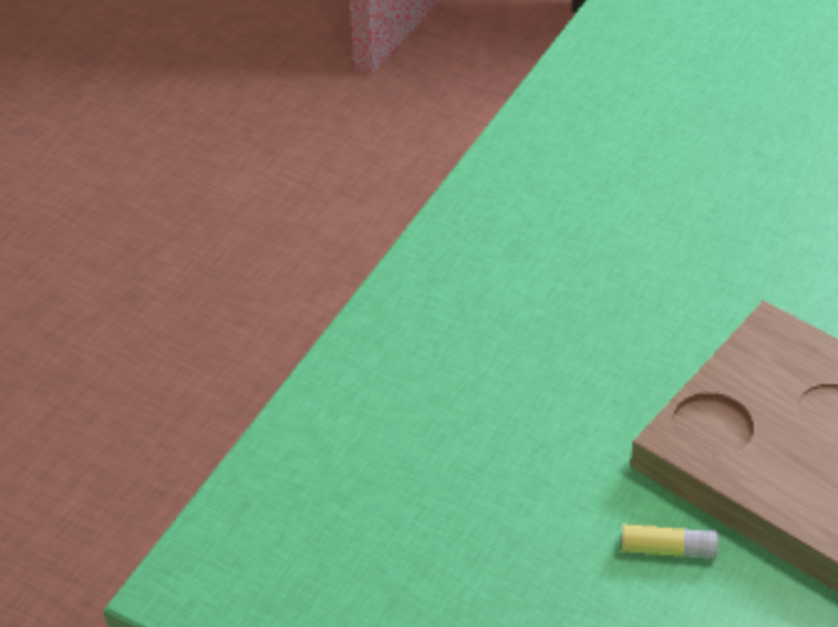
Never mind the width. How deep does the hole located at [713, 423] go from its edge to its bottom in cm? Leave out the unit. 0.7
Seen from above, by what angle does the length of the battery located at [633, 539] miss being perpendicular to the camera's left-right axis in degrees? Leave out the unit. 82
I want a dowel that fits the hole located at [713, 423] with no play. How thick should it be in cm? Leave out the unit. 4.5
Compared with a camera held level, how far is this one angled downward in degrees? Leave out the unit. 47
